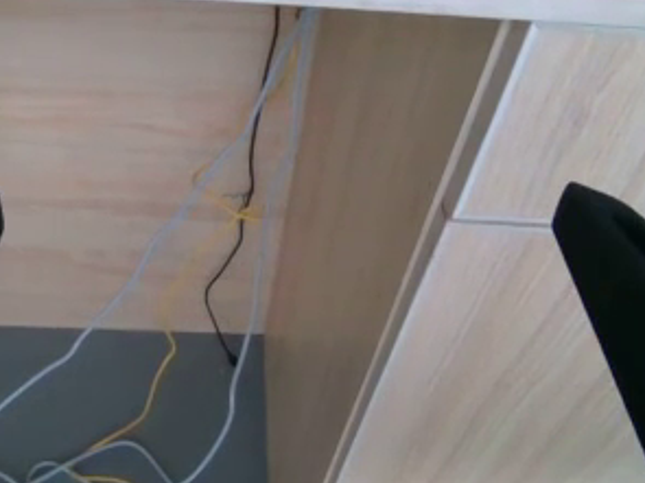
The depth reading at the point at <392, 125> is 561 millimeters.
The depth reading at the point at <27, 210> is 1089 millimeters.
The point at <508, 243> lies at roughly 476 millimeters from the camera.
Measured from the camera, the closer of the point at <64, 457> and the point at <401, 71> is the point at <401, 71>.
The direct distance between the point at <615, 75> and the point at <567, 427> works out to 372 millimeters.
